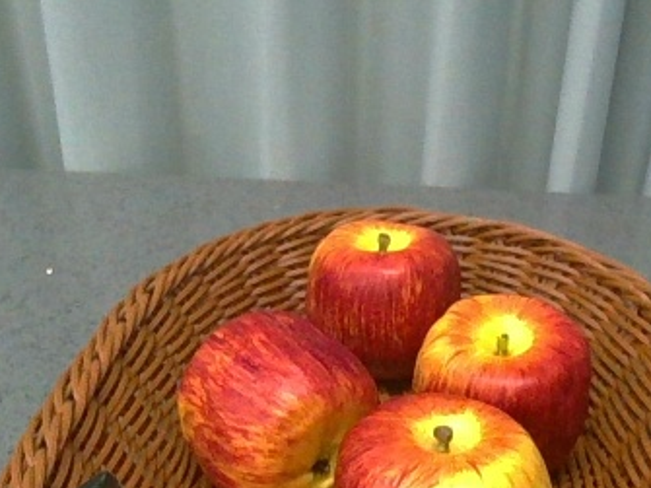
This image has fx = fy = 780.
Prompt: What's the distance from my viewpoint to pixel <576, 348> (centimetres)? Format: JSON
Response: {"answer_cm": 28.4}

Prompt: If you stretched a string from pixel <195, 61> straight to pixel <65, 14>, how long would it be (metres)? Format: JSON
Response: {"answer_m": 0.103}

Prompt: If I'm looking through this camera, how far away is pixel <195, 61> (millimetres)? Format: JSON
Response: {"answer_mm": 658}

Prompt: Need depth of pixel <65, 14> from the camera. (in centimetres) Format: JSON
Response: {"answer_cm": 61.5}

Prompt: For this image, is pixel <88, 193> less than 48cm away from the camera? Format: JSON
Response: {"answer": false}

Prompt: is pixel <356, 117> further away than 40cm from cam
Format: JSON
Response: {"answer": true}

